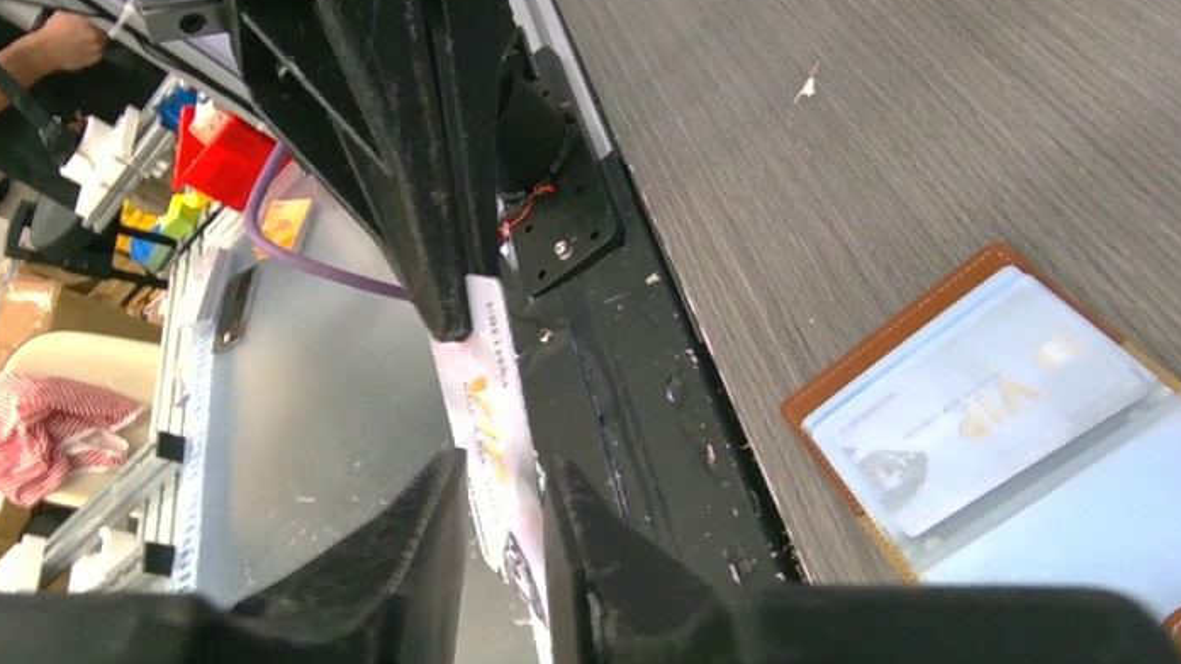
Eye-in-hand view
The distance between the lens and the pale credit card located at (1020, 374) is 25.1 cm.
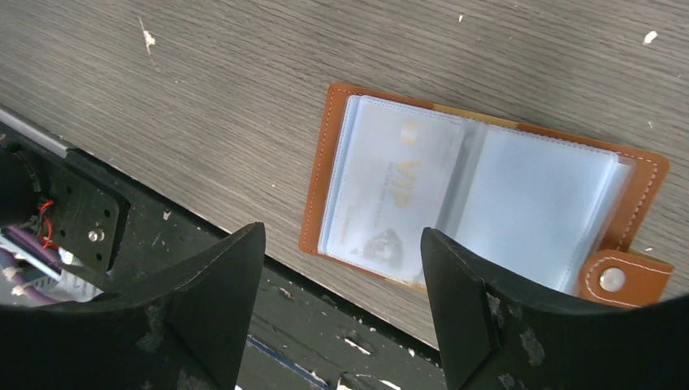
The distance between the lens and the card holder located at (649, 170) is 13.7 cm.
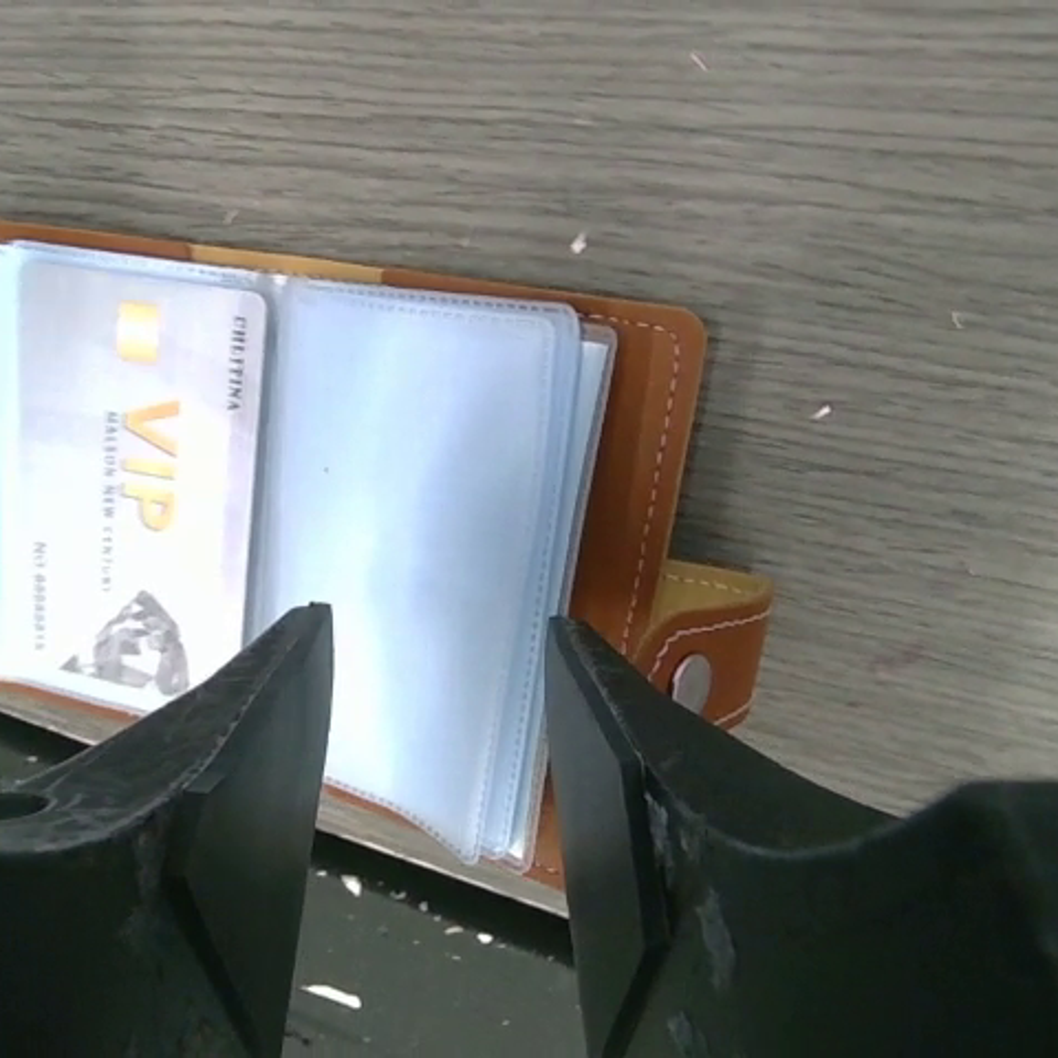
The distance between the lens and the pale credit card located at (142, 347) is 18.7 cm.
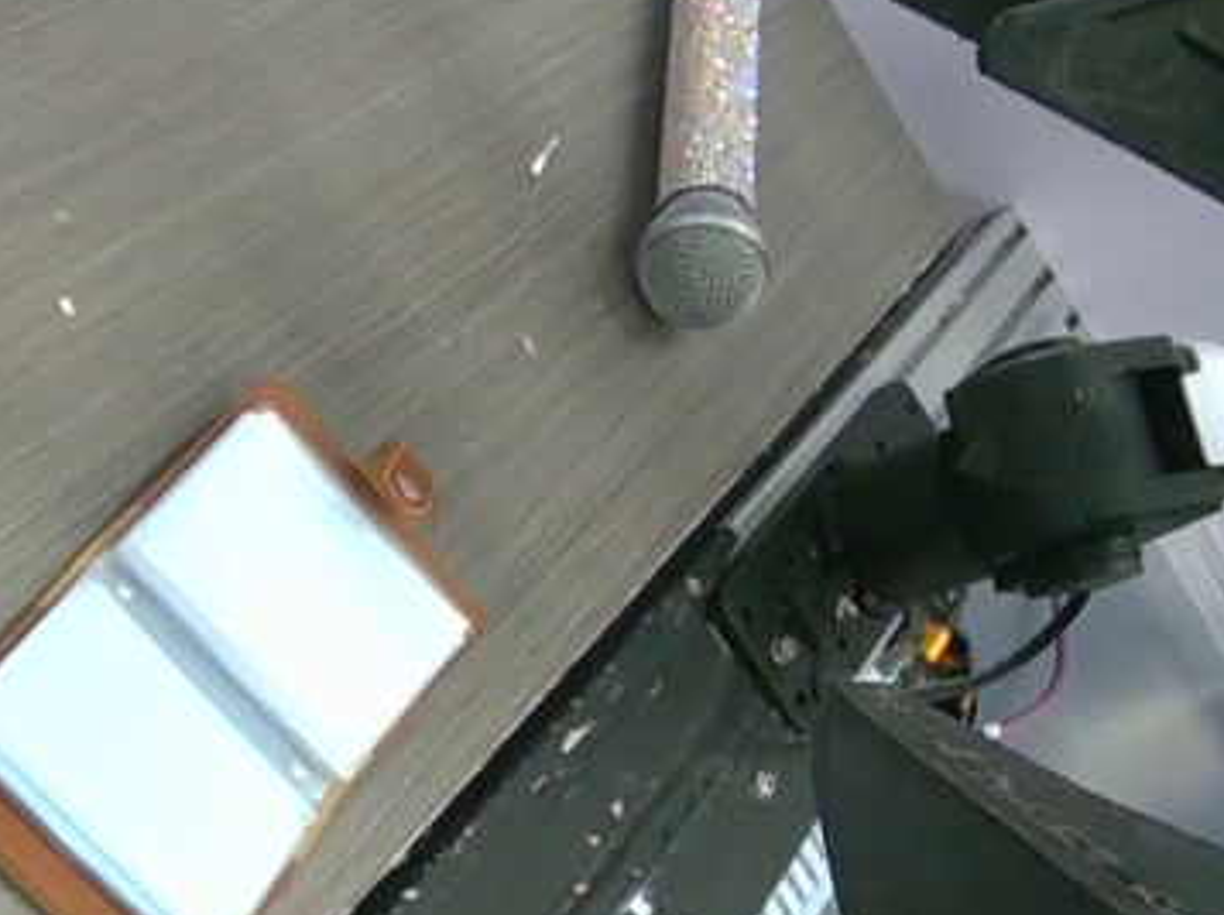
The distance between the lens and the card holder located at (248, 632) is 41.7 cm.
